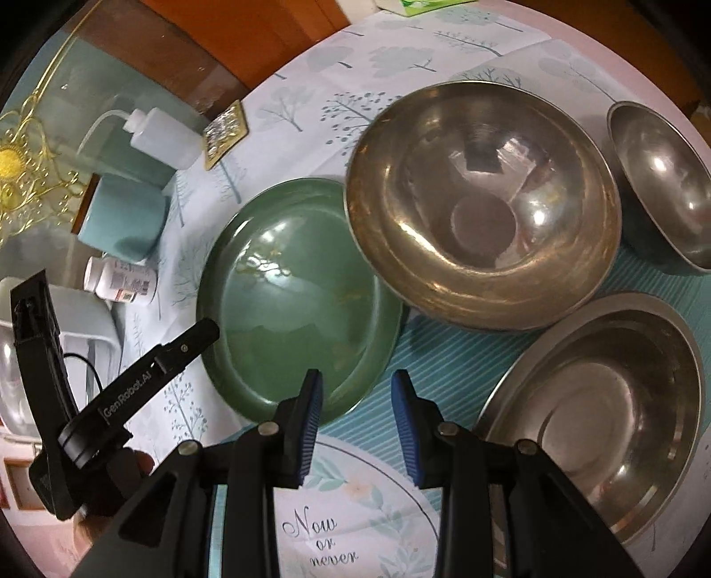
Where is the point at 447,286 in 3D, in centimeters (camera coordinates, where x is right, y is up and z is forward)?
(3.6, 0.8, 10.3)

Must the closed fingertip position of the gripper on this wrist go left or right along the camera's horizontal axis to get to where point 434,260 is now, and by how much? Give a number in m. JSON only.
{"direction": "right", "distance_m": 0.032}

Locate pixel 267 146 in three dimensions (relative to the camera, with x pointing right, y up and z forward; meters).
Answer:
(-0.091, 0.163, 0.233)

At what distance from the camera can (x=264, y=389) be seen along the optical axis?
0.18m

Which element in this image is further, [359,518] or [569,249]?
[359,518]

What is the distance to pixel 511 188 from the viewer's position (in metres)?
0.11

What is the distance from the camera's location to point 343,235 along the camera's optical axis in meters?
0.17

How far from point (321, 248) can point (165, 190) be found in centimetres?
33.8

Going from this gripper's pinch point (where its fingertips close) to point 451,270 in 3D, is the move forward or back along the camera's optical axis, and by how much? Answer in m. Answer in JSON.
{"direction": "back", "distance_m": 0.020}

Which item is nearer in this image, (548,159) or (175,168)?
(548,159)

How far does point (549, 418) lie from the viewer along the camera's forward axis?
0.378ft

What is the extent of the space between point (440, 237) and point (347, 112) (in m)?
0.17

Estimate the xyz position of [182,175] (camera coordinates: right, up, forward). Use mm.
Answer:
(-255, 191, 305)

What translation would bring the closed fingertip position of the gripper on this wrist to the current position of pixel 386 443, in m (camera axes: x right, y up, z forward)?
(0.017, -0.049, 0.023)

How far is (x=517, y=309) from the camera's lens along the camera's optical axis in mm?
87

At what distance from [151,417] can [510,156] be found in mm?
438

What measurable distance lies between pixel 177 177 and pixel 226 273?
0.825 ft

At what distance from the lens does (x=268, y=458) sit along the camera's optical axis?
0.225 ft

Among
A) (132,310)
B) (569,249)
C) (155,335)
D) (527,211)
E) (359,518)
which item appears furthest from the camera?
(132,310)

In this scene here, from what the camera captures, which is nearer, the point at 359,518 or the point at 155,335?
the point at 359,518

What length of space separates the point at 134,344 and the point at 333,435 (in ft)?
1.10

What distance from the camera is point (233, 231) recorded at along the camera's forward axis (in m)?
0.20

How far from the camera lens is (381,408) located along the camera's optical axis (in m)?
0.16

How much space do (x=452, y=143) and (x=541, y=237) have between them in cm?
6.1

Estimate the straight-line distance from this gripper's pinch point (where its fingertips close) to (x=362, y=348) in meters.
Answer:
0.03

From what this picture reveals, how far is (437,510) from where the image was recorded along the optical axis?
13.2cm

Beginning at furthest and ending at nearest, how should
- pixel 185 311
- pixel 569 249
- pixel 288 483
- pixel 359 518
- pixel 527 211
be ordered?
pixel 185 311
pixel 359 518
pixel 527 211
pixel 569 249
pixel 288 483
